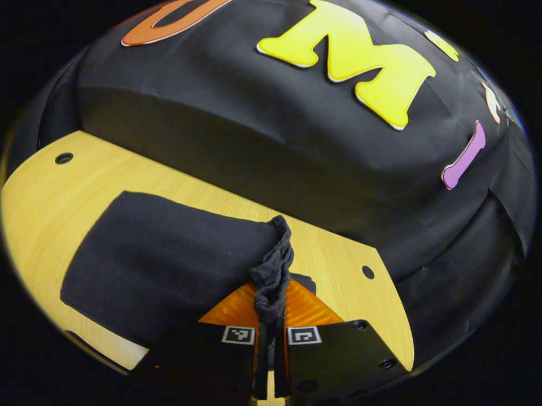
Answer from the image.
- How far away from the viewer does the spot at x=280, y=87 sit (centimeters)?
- 26.0 centimeters.
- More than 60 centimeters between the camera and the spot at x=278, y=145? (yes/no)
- No.
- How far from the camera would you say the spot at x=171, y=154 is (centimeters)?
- 35.3 centimeters.
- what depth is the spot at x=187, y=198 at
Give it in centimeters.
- 34.7 centimeters.
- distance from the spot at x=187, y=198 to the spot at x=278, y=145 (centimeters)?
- 22.0 centimeters.
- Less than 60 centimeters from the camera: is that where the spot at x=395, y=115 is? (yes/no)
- Yes.
